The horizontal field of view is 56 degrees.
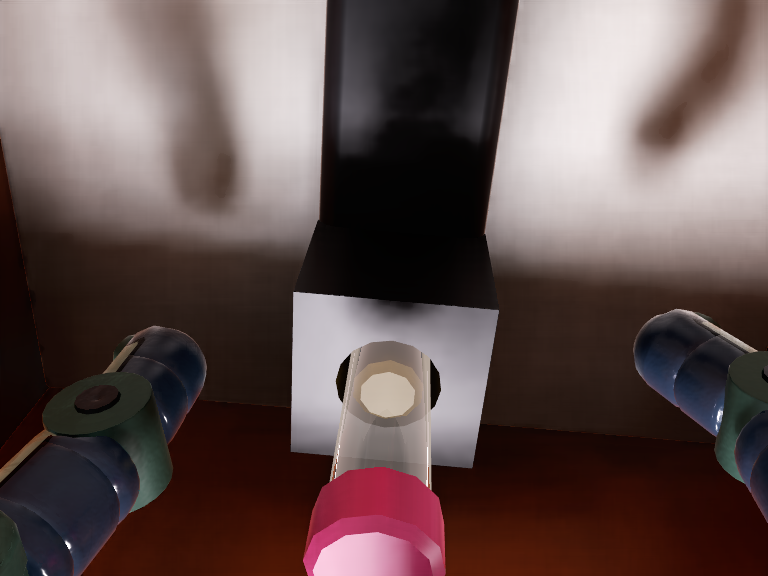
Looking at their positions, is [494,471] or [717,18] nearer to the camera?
[717,18]

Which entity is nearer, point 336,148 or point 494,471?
point 336,148

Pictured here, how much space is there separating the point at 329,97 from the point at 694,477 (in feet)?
0.288

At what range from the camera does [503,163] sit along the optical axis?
109 mm

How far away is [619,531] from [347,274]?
0.061 meters

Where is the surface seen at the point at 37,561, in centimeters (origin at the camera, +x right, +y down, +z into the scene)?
(-3.0, 2.4, 6.2)

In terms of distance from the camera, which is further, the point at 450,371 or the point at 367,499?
the point at 450,371

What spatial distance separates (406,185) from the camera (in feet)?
0.323

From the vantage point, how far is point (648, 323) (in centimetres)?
8.8

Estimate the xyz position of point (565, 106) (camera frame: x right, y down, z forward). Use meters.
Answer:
(0.026, -0.026, 0.104)

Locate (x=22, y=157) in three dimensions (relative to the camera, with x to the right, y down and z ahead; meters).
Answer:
(-0.056, -0.020, 0.112)

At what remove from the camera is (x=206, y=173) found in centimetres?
11.2

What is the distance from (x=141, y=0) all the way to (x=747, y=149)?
0.089 meters

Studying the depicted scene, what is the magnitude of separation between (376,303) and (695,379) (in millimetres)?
36

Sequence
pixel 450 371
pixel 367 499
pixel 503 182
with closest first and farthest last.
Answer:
1. pixel 367 499
2. pixel 450 371
3. pixel 503 182

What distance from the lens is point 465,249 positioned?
0.098 m

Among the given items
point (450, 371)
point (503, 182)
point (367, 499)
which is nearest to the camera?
point (367, 499)

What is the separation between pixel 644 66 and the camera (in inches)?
3.99

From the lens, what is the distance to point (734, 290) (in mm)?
117

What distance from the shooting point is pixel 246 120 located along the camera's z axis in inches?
4.24

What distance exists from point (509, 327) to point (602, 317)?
0.050 feet

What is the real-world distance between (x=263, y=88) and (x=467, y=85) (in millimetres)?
31

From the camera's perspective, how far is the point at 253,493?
11.3 centimetres
